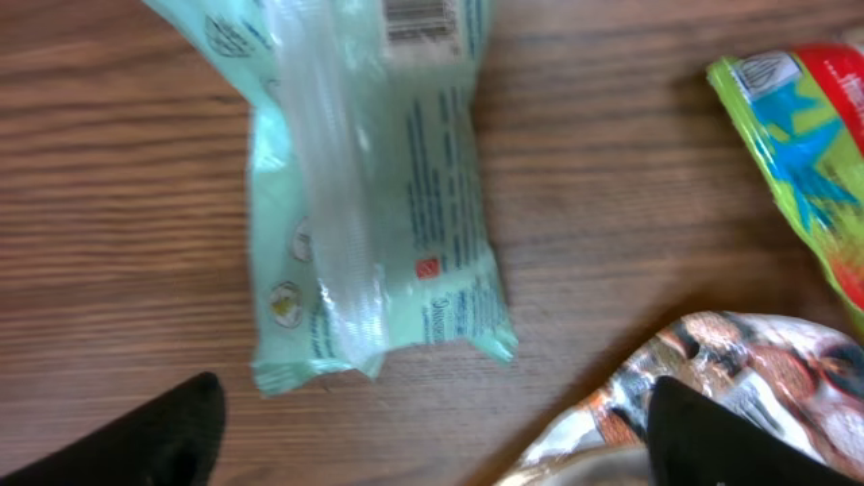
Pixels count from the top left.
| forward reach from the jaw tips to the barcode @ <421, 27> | 22 mm. |
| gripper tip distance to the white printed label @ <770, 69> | 110 mm. |
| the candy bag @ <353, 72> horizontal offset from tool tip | 15 mm to the left. |
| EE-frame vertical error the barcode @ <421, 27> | 73 mm up. |
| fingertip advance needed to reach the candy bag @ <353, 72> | 19 mm. |
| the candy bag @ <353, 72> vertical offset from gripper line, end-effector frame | 65 mm up. |
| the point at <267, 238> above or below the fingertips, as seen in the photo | Above. |
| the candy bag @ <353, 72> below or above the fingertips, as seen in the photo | Above. |
